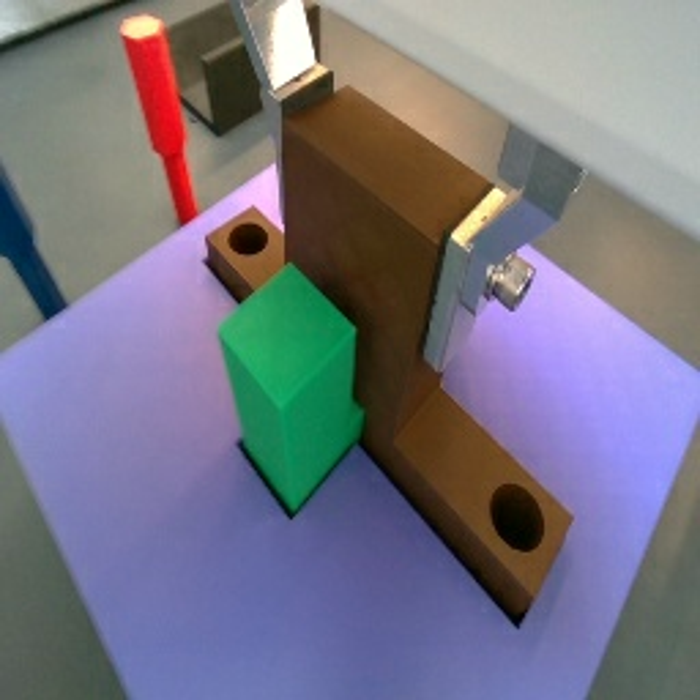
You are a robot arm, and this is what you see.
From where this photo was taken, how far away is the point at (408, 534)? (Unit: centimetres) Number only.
15.6
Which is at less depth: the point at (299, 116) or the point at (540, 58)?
point at (540, 58)
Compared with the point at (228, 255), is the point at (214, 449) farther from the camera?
Nope
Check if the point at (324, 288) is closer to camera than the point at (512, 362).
Yep
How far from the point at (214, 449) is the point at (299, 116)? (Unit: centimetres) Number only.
9.8
